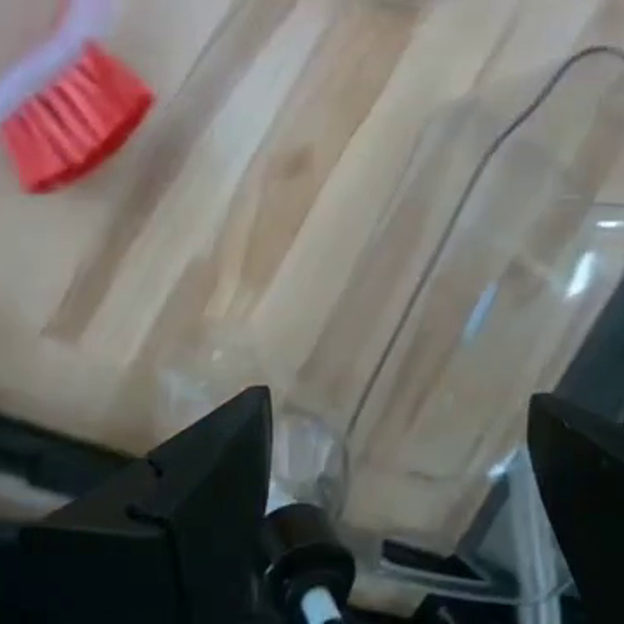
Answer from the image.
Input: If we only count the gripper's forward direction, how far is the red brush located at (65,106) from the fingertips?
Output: 16.5 centimeters
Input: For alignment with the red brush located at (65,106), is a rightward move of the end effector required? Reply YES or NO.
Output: NO
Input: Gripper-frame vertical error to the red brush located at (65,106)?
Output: 5.8 centimeters up
